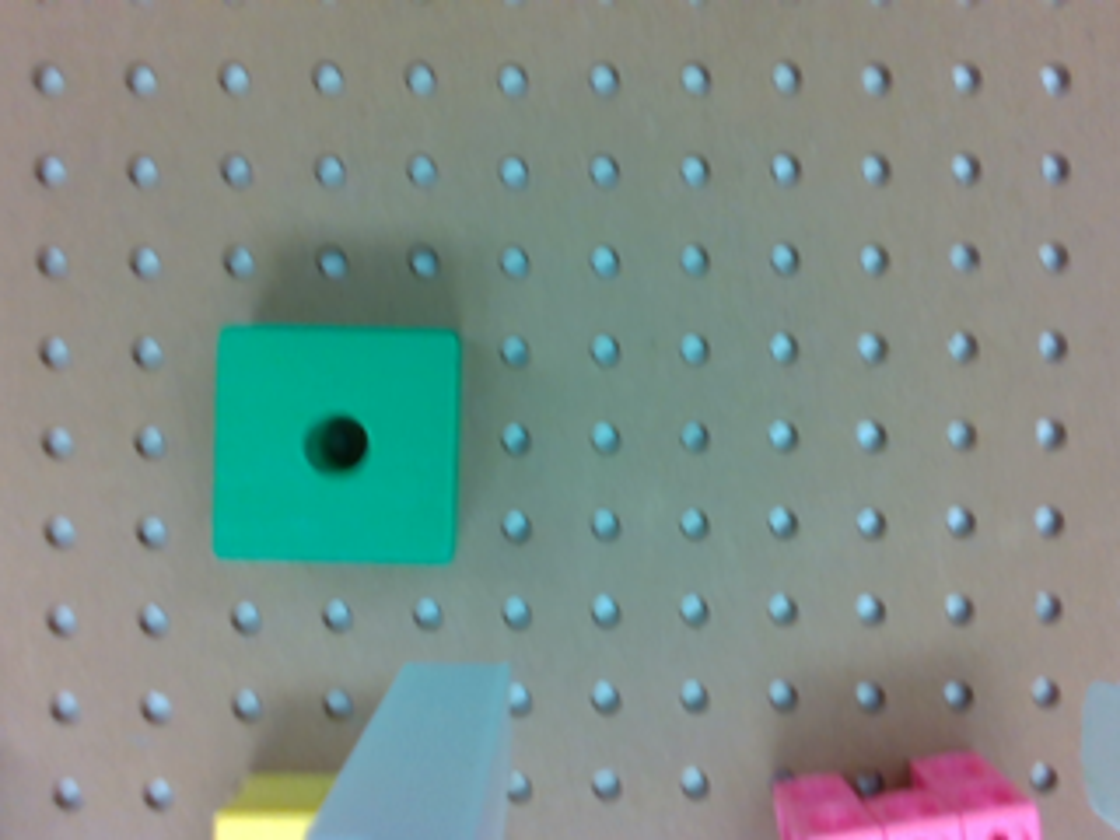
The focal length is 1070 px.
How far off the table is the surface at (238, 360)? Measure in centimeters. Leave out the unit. 3.0
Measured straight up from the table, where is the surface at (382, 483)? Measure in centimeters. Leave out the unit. 3.1
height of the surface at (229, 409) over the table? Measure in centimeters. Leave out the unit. 3.0
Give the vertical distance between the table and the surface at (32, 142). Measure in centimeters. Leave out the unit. 0.0
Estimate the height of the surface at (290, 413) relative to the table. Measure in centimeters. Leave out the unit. 3.0
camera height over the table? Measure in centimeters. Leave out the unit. 30.4
